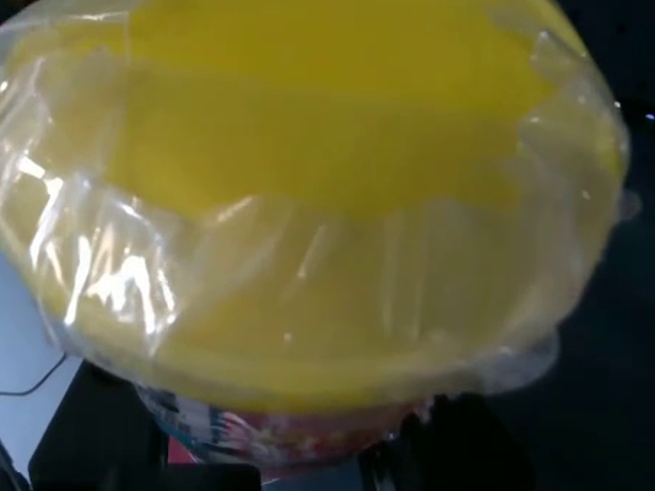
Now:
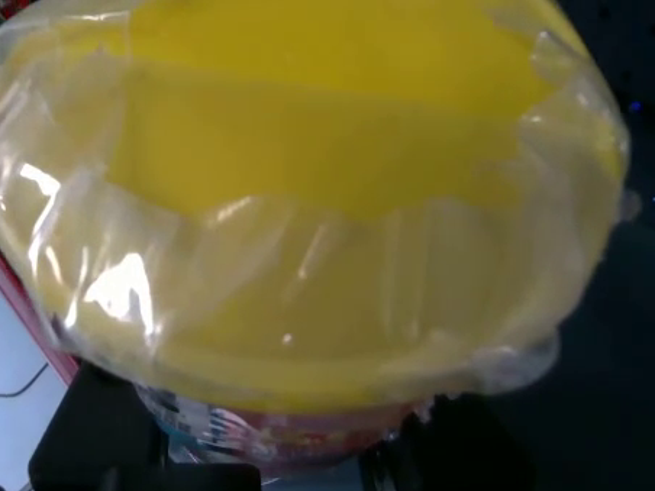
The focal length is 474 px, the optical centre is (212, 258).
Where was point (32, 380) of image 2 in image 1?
[44, 378]
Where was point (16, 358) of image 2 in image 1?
[28, 357]
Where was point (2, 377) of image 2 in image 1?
[13, 375]
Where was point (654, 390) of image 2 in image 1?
out of view
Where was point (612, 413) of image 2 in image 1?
[625, 400]
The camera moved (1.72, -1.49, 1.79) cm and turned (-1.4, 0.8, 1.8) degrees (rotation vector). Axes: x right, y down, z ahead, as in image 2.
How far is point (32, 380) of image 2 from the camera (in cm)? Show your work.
Match in image 1: (44, 378)
Lens distortion: small
With the camera's turn undone = (44, 378) rotated by (1.4, -0.8, -1.8) degrees = (41, 372)
Parallax in x = 41 - 32 = 9 px, too small to triangulate
Depth ≈ 133.5 cm
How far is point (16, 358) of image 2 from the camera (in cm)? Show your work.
Match in image 1: (28, 357)
Lens distortion: small
With the camera's turn undone = (28, 357) rotated by (1.4, -0.8, -1.8) degrees = (24, 351)
Parallax in x = 24 - 16 = 8 px, too small to triangulate
Depth ≈ 136.1 cm
